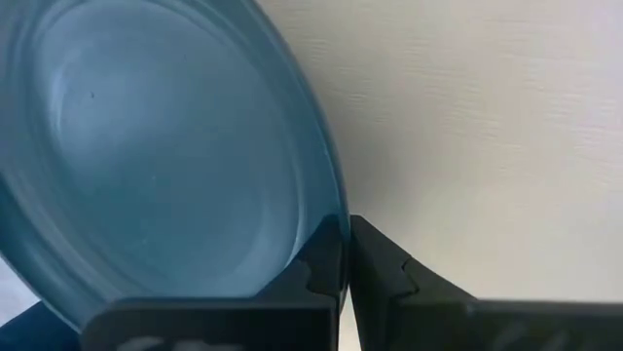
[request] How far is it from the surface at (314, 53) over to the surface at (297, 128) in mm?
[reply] approx. 26 mm
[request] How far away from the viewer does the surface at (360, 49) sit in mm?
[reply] approx. 99 mm
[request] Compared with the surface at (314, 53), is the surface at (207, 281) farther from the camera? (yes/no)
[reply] yes
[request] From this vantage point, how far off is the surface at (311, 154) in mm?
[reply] approx. 108 mm
